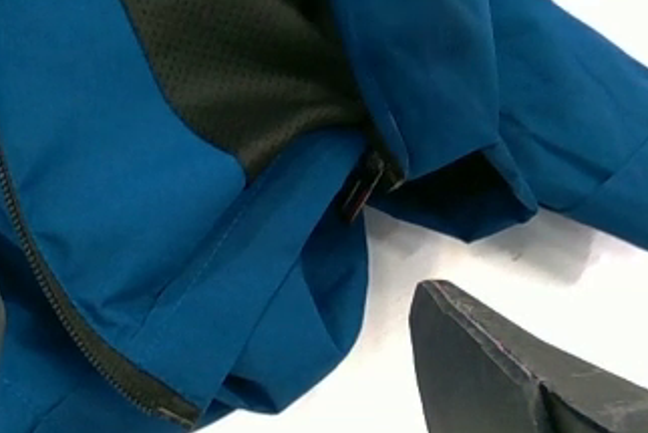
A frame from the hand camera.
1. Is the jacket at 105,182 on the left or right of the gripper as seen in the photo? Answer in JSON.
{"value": "left"}
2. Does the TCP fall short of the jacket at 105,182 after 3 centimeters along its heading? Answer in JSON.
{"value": true}
